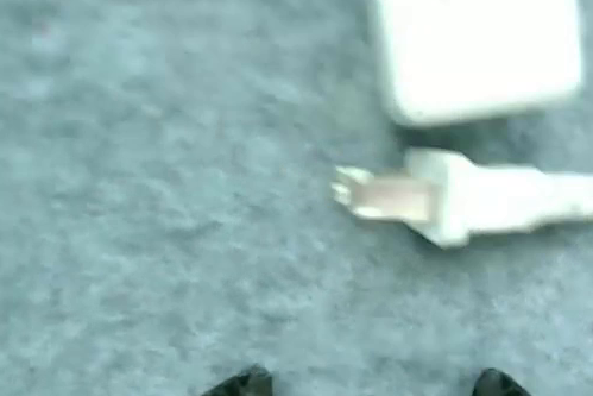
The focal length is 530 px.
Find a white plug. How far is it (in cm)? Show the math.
Position in the image: (466, 52)
Edges: (379, 56), (581, 56)
Size in the image = 581 - 379 = 202 px
True size ≈ 3.1 cm
Distance from the camera = focal length × true size / size in the image = 530 × 3.1 / 202 = 8.1 cm
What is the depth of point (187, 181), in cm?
10.8
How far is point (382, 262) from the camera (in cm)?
11.4
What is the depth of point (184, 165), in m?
0.107
